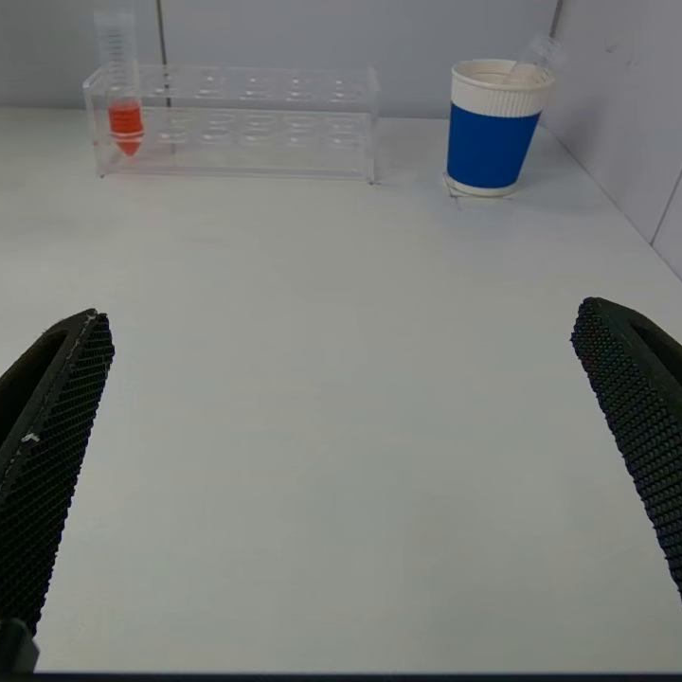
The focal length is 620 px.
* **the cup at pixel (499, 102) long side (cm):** 10.9
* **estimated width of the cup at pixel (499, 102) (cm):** 6.2
